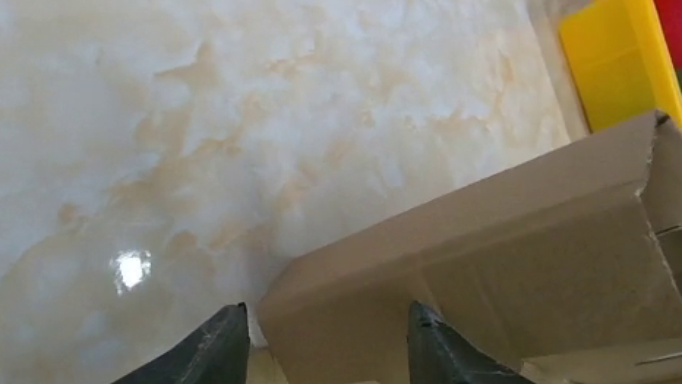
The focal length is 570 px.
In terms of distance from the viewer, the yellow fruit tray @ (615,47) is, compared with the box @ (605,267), farther.
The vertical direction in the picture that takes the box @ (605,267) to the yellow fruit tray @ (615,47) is up.
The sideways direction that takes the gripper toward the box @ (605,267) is right.
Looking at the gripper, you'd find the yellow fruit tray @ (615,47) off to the right in this shot.
